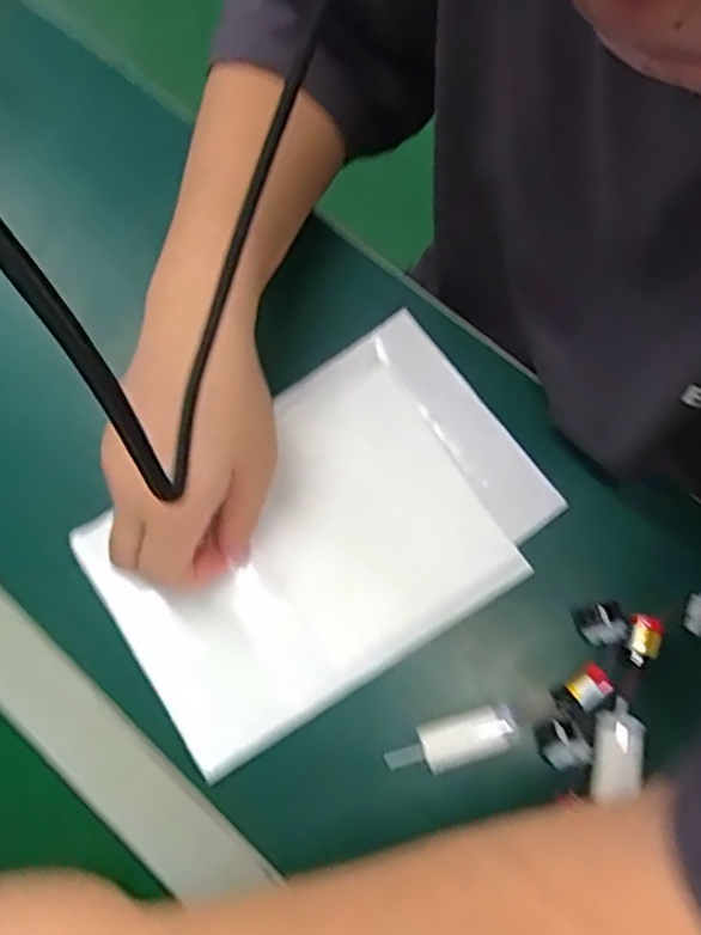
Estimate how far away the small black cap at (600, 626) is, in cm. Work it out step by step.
Edges: (573, 623), (629, 623)
Physical span ≈ 2.9 cm
Apparent span = 629 − 573 = 56 px
Focal length ≈ 740 px
Distance = focal length × physical span / apparent span = 740 × 2.9 / 56 = 38.3 cm
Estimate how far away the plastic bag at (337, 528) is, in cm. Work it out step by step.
Edges: (142, 673), (504, 427)
Physical span ≈ 24.4 cm
Apparent span = √((504 − 142)² + (673 − 427)²) = 438 px
Distance = focal length × physical span / apparent span = 740 × 24.4 / 438 = 41.2 cm
